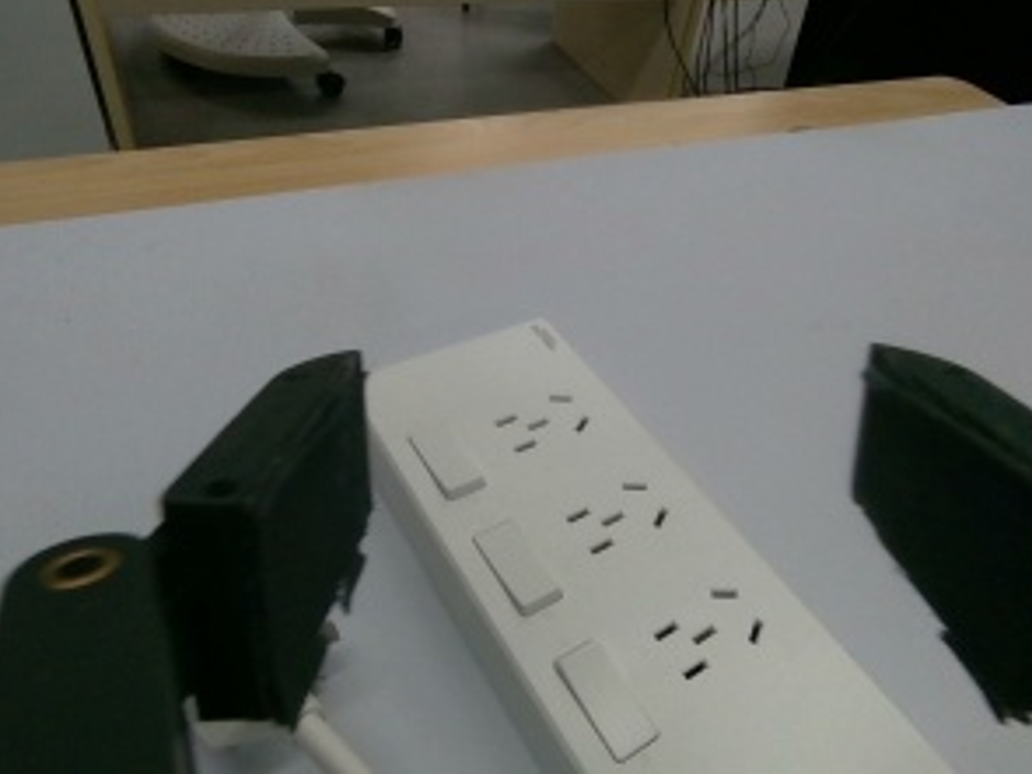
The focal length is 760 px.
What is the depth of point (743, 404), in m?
0.321
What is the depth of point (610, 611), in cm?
21.6
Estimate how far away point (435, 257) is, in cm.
36.9
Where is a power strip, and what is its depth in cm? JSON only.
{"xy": [666, 667], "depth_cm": 20.6}
